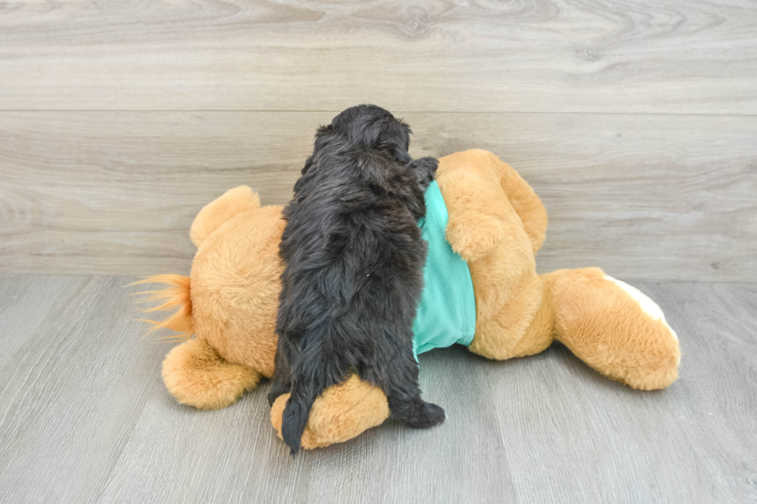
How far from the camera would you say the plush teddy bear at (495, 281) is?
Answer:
586 millimetres
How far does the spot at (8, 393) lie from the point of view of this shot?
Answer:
625 millimetres
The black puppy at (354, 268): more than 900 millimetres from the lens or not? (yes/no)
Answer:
no
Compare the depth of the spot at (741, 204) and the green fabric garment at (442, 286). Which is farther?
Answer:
the spot at (741, 204)
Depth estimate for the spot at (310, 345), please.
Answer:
498 millimetres
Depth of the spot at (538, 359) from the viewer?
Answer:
654 millimetres
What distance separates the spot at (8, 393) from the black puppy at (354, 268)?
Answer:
407 millimetres
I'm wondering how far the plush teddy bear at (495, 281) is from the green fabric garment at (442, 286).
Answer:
53 millimetres
